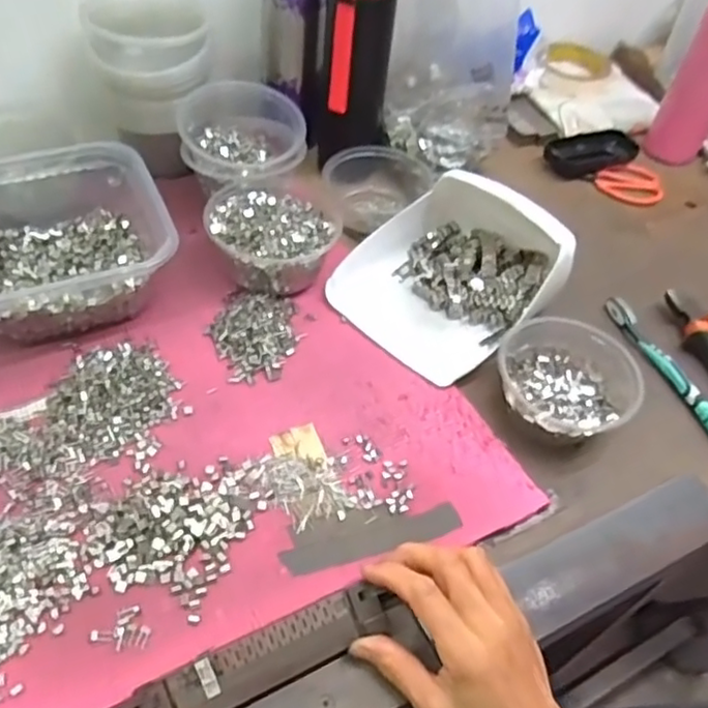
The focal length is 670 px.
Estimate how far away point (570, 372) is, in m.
0.497
